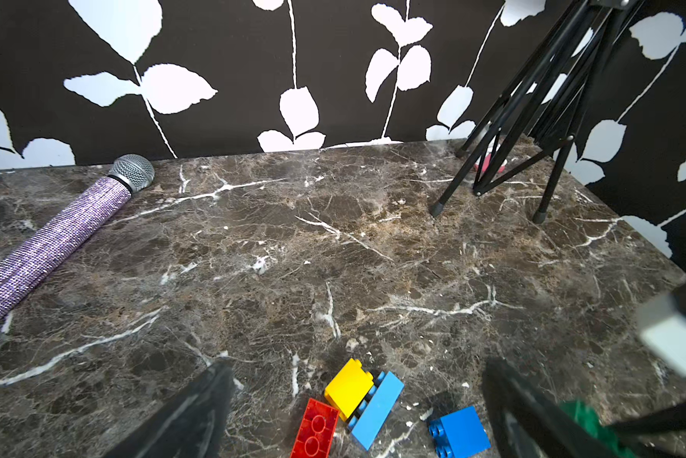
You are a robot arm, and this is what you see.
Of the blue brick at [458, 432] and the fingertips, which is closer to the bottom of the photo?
the blue brick at [458, 432]
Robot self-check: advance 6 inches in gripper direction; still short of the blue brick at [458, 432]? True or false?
false
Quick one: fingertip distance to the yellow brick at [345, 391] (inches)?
7.4 inches
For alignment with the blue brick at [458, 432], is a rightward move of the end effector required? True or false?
true
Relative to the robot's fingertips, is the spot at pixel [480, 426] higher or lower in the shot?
lower
